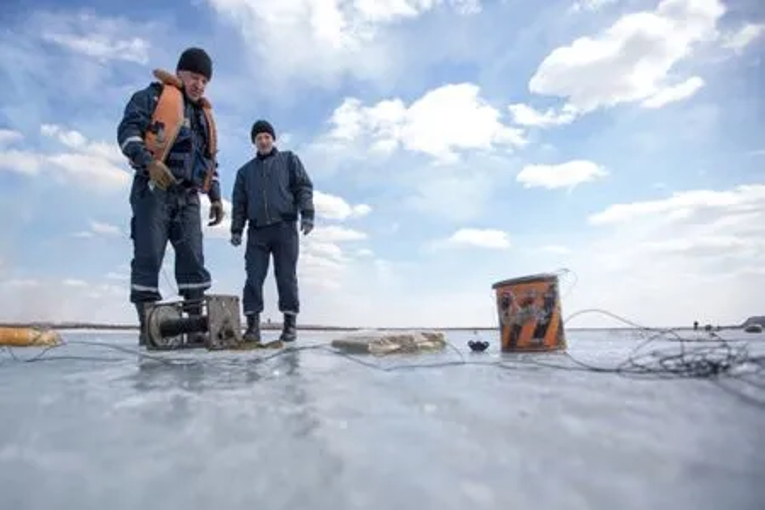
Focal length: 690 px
> Guess the length of the metal winch machine. Answer in metres.
0.58
> From the man in orange life vest near (172, 181), how far is the metal winch machine near (194, 327)? Answer in metres.
0.89
> More than 0.34 metres wide: is that true of the black work trousers near (155, 240)? Write 1 for yes and 0 for no.
1
> Compute the real length of the orange life vest near (175, 121). Answer in metres.
0.80
> Let's figure out how wide the man in orange life vest near (172, 181) is. Answer in metres.
0.51
> How long is the man in orange life vest near (172, 181)? Answer in metres.
1.87
> Would a ruler show the orange life vest near (175, 121) as wider than 0.26 metres? Write 1 for yes and 0 for no.
1
